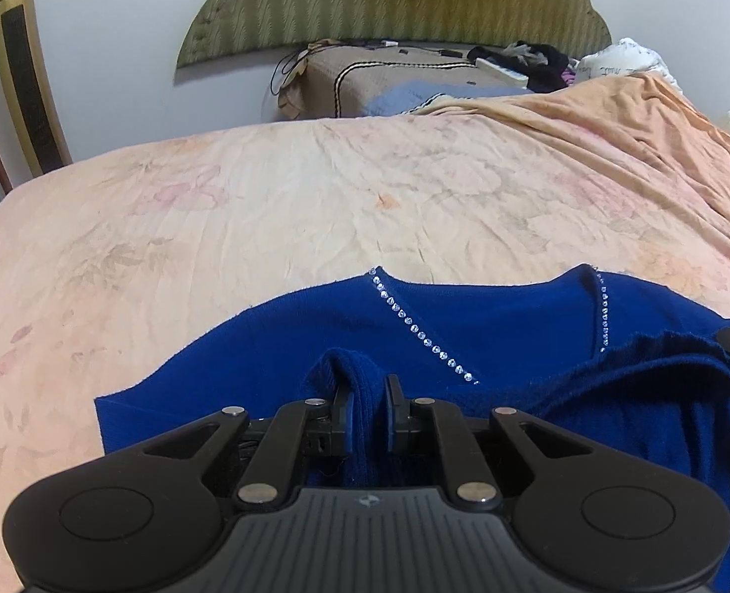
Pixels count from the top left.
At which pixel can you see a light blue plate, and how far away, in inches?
No light blue plate in view, so I can't say.
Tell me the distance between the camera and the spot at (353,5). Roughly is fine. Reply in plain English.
The spot at (353,5) is at a depth of 36 inches.
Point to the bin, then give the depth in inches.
No bin in view, so I can't say.
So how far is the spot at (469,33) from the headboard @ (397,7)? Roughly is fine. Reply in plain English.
The real-world distance between the spot at (469,33) and the headboard @ (397,7) is approximately 13 inches.
